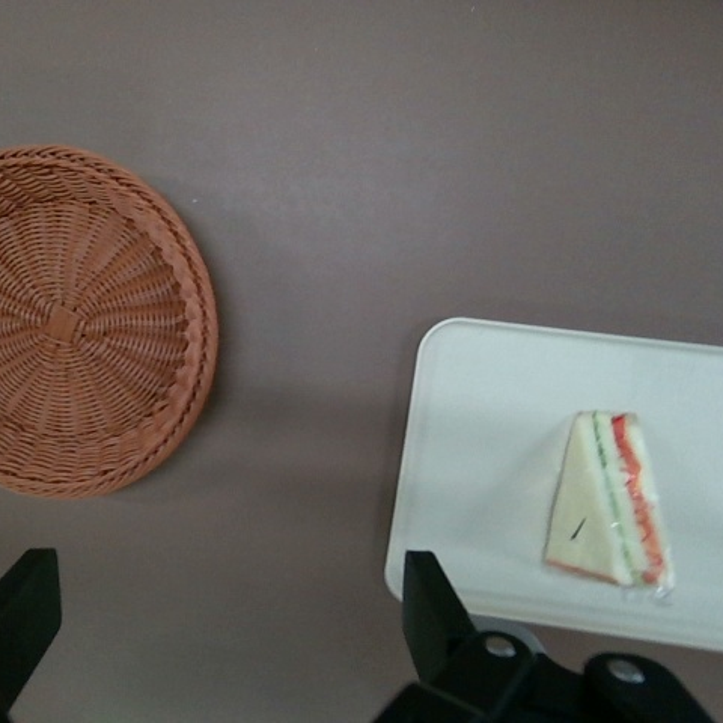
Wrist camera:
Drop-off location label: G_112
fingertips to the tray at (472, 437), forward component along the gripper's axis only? 34.4 centimeters
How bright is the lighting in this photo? Fairly dim
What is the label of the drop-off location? G_112
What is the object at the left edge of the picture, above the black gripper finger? A brown woven basket
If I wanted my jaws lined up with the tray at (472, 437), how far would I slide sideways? Right 18.4 centimeters
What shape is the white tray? The white tray is rectangular with rounded corners.
